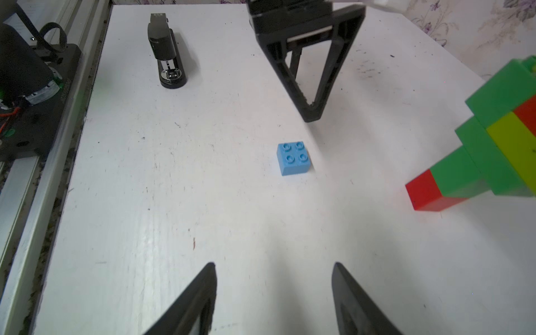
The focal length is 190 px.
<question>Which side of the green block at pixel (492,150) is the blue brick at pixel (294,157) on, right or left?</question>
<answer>left</answer>
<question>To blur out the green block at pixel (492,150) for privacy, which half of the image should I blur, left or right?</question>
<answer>right</answer>
